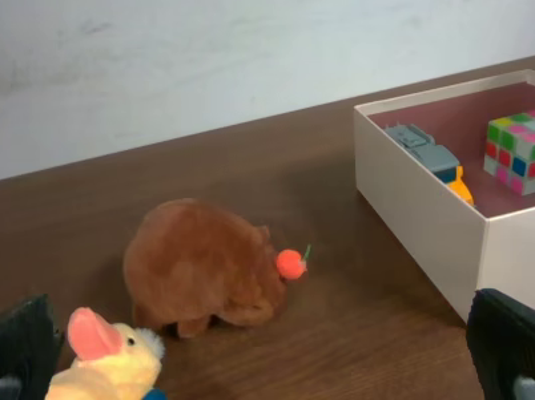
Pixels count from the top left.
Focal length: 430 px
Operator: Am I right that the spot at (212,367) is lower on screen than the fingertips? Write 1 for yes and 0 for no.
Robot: 1
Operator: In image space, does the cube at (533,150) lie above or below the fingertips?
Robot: above
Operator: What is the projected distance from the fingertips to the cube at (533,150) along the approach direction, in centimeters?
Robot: 27.3 cm
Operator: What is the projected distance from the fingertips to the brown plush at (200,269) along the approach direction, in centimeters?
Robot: 15.2 cm
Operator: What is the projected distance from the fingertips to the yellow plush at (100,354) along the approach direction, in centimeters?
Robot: 10.0 cm
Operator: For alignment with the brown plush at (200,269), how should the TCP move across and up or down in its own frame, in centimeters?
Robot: 4.4 cm left, then 11.5 cm down
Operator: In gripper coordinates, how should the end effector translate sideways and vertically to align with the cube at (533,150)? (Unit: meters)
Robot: 0.233 m right, then 0.085 m down
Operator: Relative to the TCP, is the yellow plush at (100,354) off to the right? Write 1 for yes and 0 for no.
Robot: 0
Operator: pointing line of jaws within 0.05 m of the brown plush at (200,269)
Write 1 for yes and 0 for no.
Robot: 0
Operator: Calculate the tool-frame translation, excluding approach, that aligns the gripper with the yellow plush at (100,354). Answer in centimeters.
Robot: 9.5 cm left, then 13.4 cm down
